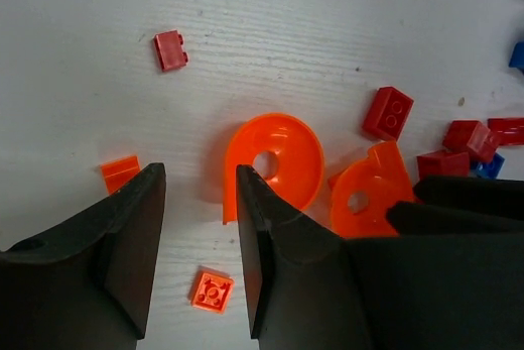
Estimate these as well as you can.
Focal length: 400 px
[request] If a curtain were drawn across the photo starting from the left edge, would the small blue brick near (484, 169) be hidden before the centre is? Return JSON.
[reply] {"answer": "no"}
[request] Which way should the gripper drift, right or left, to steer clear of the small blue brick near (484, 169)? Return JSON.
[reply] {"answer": "left"}
